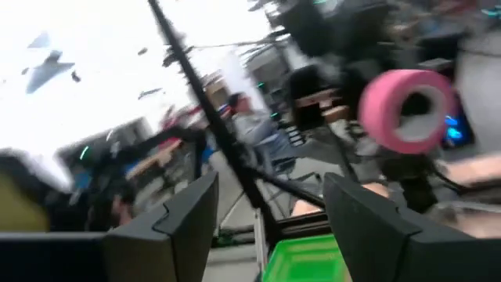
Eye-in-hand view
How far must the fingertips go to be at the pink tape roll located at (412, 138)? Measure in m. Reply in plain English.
The pink tape roll is 0.138 meters away.

